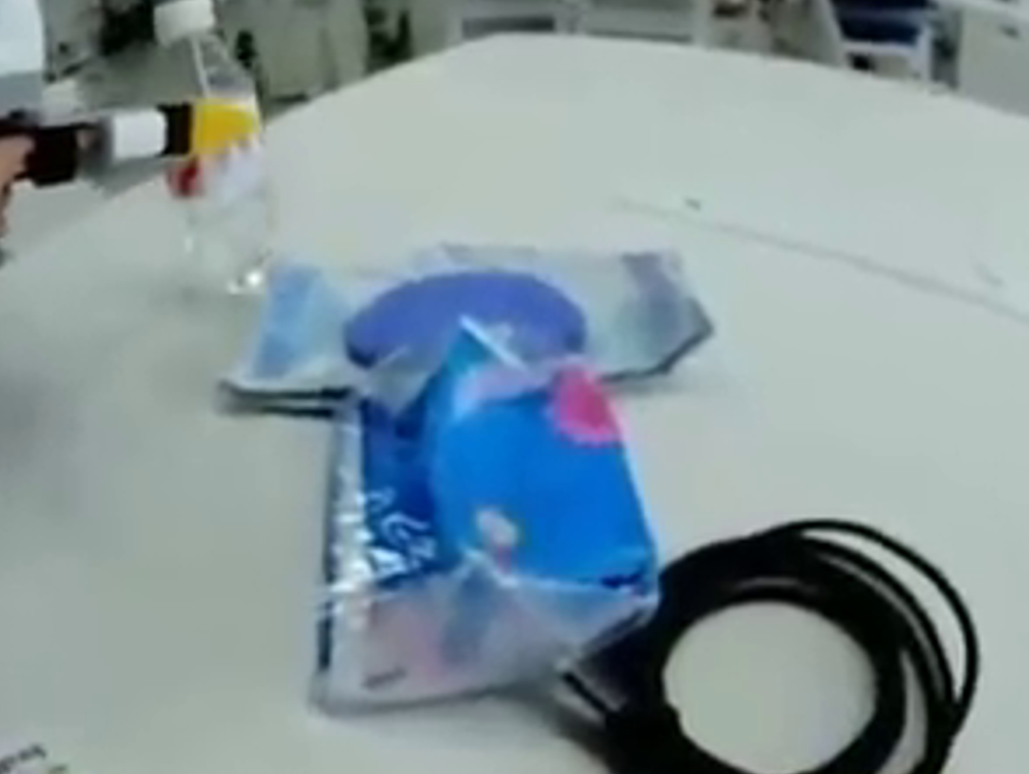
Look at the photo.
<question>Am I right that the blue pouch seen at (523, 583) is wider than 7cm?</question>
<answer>Yes.</answer>
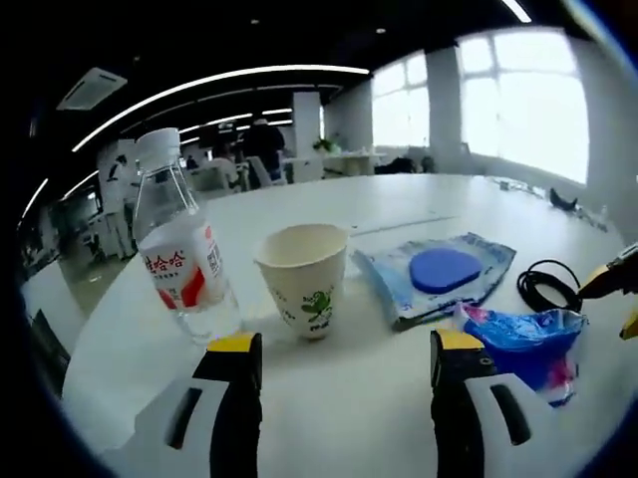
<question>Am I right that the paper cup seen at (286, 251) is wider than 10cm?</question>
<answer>No.</answer>
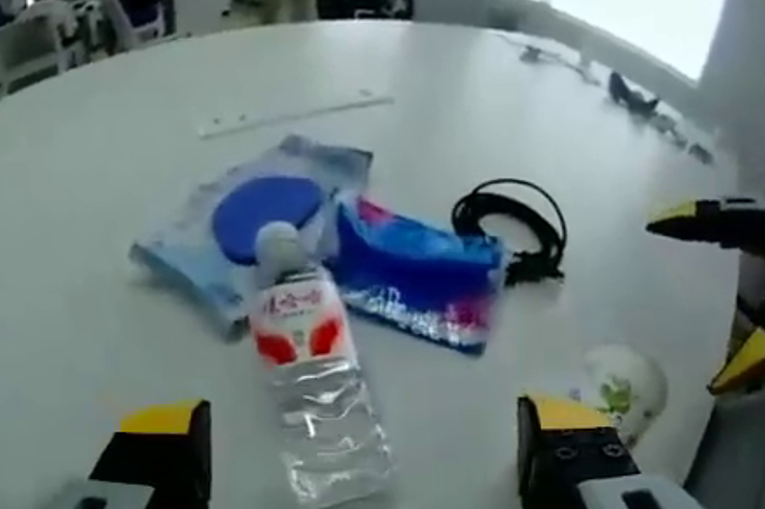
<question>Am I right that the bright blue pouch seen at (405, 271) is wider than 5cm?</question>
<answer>Yes.</answer>
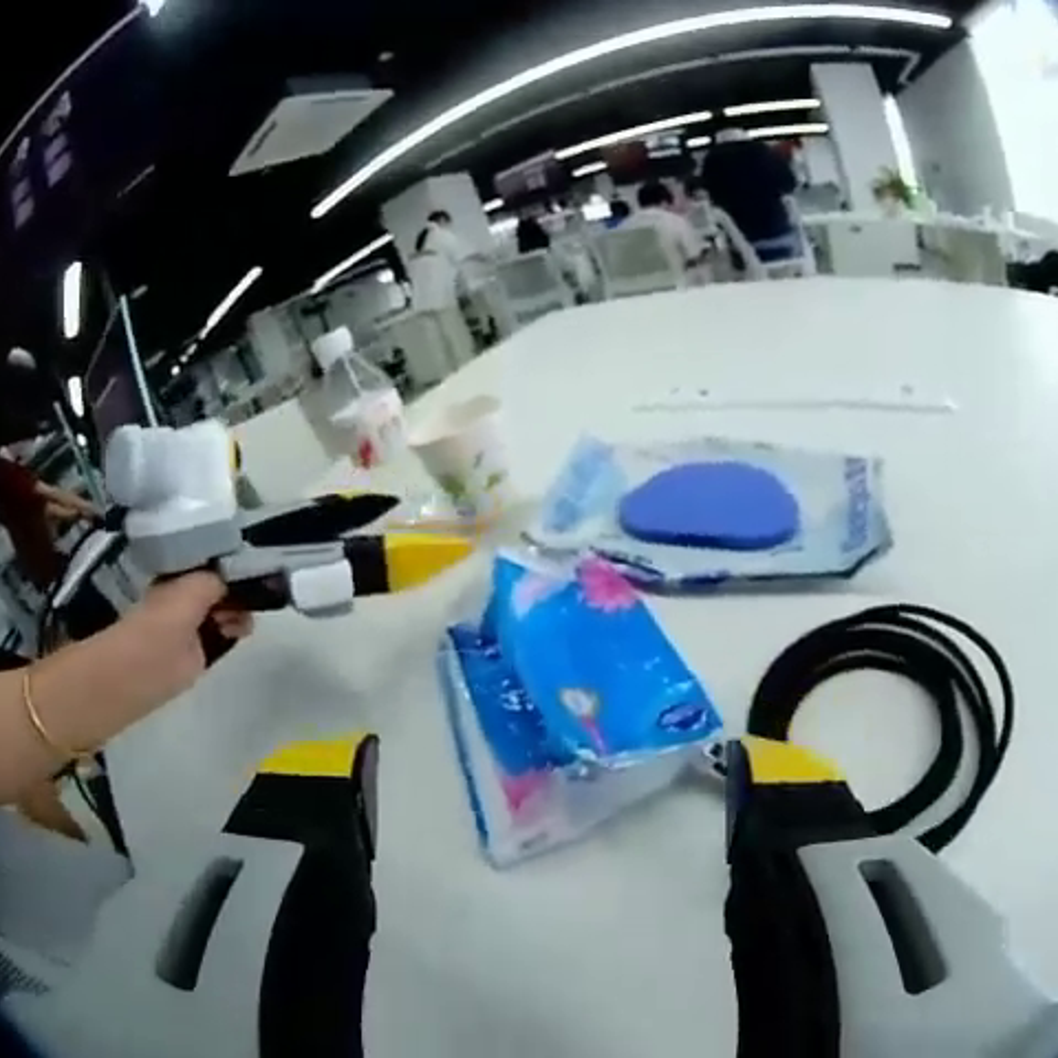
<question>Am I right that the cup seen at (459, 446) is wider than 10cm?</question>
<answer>No.</answer>
